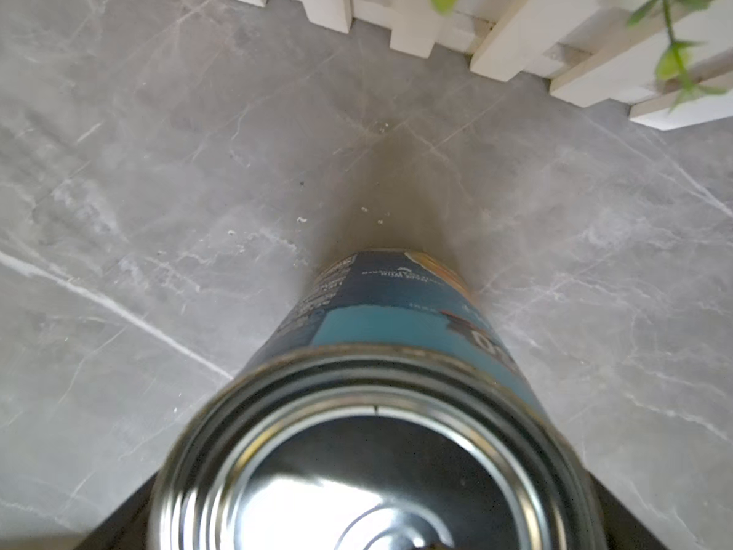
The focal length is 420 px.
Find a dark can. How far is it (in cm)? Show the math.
Position in the image: (375, 483)
Edge pixels: (181, 435), (559, 435)
Apparent span = 559 - 181 = 378 px
Actual span ~ 6.1 cm
Distance from the camera = focal length * actual span / apparent span = 420 * 6.1 / 378 = 6.8 cm
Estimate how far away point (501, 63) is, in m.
0.17
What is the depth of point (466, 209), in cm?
19.4
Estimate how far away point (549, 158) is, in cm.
19.1
